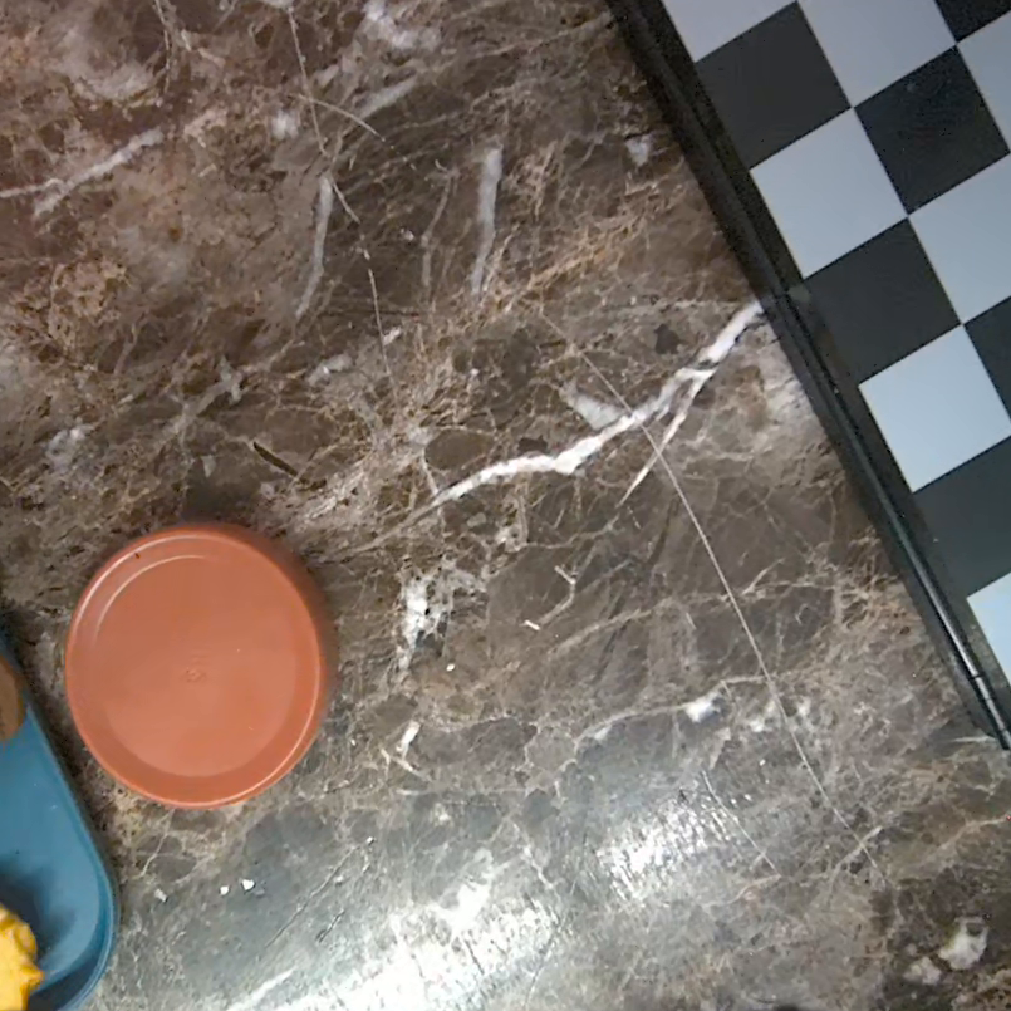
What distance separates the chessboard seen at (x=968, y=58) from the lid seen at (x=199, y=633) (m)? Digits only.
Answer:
0.265
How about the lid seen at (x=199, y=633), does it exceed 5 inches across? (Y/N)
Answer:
N
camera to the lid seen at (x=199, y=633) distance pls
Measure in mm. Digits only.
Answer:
254
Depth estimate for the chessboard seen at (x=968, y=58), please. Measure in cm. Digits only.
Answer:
23.3
